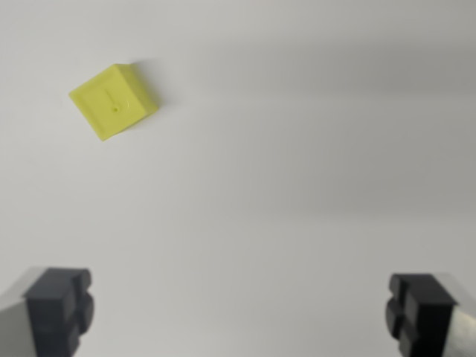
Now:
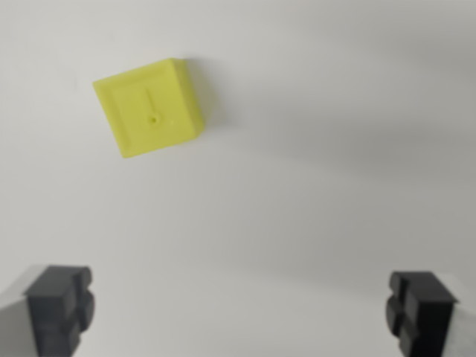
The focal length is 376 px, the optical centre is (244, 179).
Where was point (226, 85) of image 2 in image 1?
[165, 74]
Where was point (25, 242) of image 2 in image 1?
[55, 227]
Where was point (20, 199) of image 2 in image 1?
[43, 195]
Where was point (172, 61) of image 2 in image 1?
[117, 65]
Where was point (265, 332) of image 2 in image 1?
[248, 254]
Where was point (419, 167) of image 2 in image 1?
[323, 99]
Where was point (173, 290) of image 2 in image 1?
[170, 238]
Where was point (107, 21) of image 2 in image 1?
[70, 52]
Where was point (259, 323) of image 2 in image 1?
[241, 249]
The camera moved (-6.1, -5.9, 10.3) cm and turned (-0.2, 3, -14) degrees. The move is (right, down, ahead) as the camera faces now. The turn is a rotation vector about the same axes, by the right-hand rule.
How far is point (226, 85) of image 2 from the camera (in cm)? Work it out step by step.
Same point in image 1: (165, 74)
Lens distortion: small
Without the rotation = (165, 74) rotated by (0.2, -3, 14) degrees = (173, 53)
Disparity in x = 173 - 226 = -53 px
Pixels from centre = 173 - 244 = -71 px
Depth = (focal length · move right - pixels from centre · move ahead) / disparity = (376 · (-6.1) - (-71) · 10.3) / (-53) = (-2293.6 - (-731.3)) / (-53) = -1562.3 / (-53) = 29.5 cm
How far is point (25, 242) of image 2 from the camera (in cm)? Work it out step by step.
Same point in image 1: (55, 227)
Lens distortion: small
Without the rotation = (55, 227) rotated by (0.2, -3, 14) degrees = (24, 176)
Disparity in y = 176 - 242 = -66 px
Pixels from centre = 176 - 179 = -3 px
Depth = (focal length · move down - pixels from centre · move ahead) / disparity = (376 · (-5.9) - (-3) · 10.3) / (-66) = (-2218.4 - (-30.9)) / (-66) = -2187.5 / (-66) = 33.1 cm
